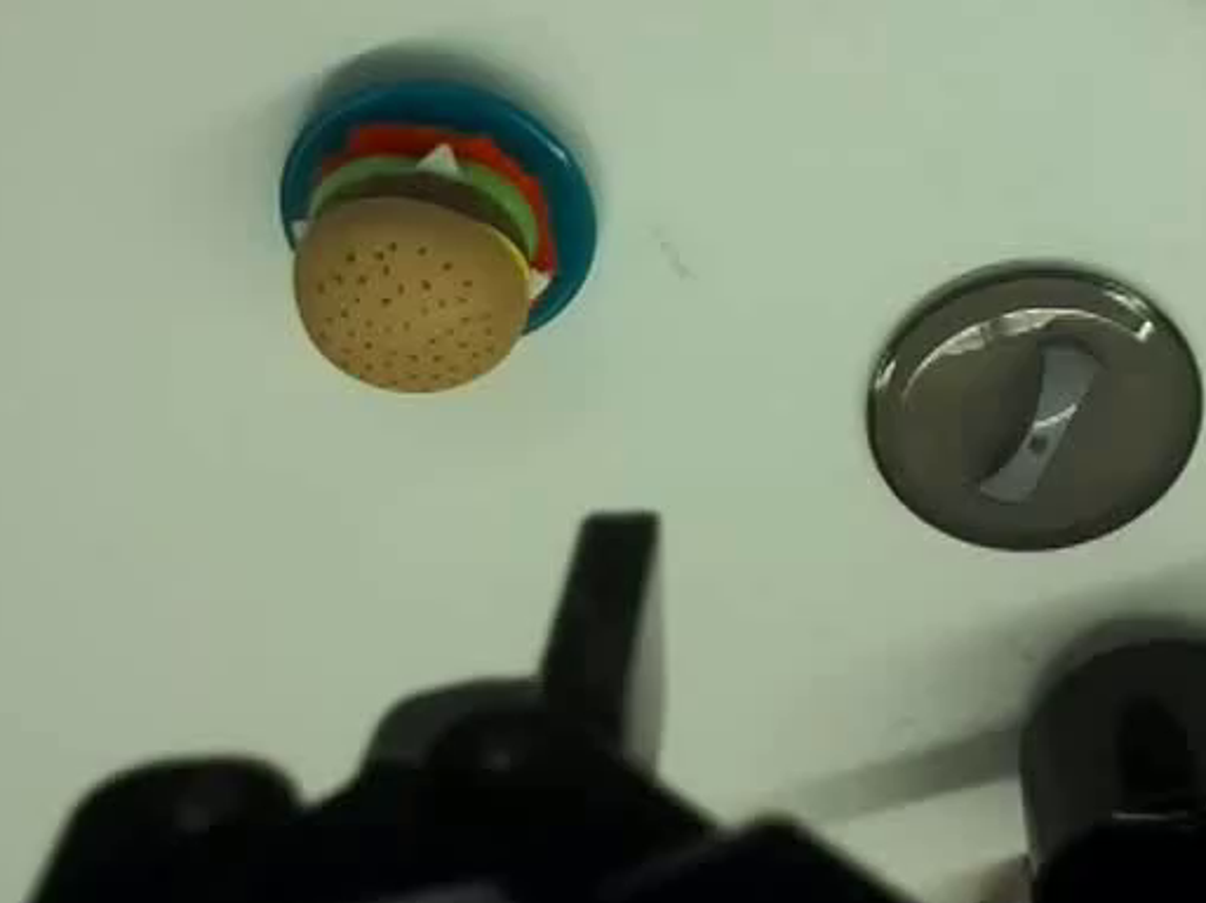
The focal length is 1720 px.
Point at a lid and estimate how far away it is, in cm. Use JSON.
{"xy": [1040, 382], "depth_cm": 57.6}
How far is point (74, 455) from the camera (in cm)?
61.2
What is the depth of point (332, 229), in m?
0.491
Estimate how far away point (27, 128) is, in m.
0.544
